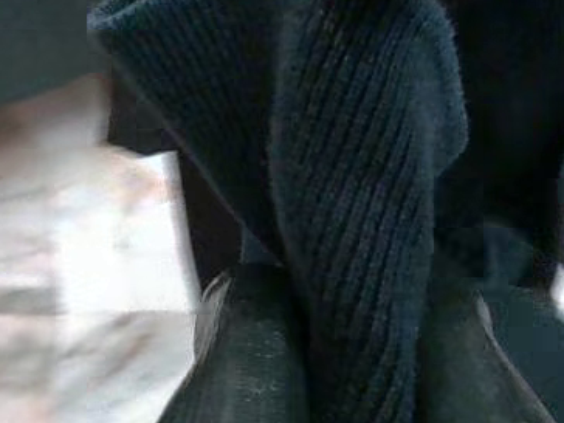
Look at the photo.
the spot at (352, 62) distance from lens = 6.3 centimetres
viewer distance to the spot at (332, 380) = 6.0 centimetres
distant one of the spot at (208, 62), the spot at (16, 285) = the spot at (16, 285)
est. distance the spot at (16, 285) to the spot at (208, 62) = 114.2 centimetres
